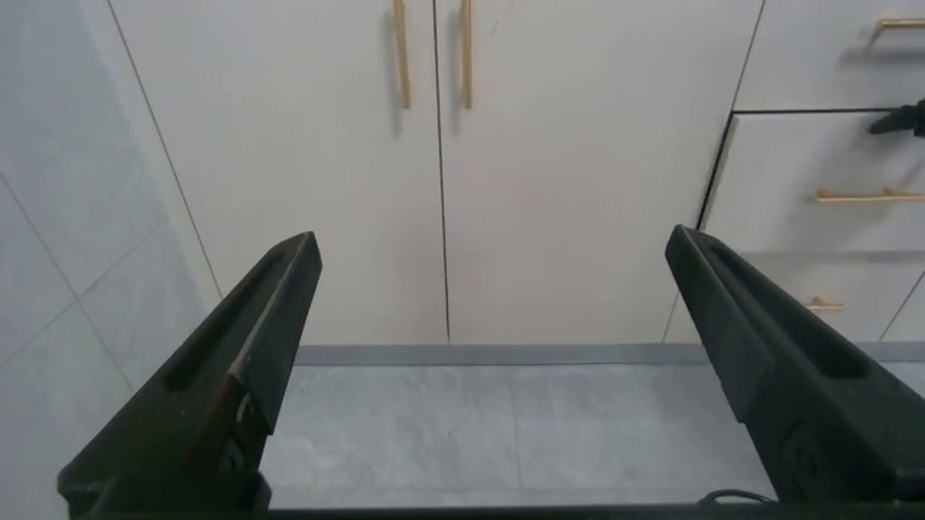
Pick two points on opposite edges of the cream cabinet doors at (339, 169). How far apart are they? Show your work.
Real span ~ 38.4 cm
Endpoints: (178, 176), (439, 165)
Span in the image = sqrt((439 - 178)**2 + (176 - 165)**2) = 261 px
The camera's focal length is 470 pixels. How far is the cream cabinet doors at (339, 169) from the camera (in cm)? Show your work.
Distance from the camera = focal length * real span / span in the image = 470 * 38.4 / 261 = 69.1 cm
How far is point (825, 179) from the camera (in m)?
0.703
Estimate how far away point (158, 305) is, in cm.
69.8
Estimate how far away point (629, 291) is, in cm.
82.2
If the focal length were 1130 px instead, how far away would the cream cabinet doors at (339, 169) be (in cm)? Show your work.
Distance from the camera = focal length * real span / span in the image = 1130 * 38.4 / 261 = 166.3 cm
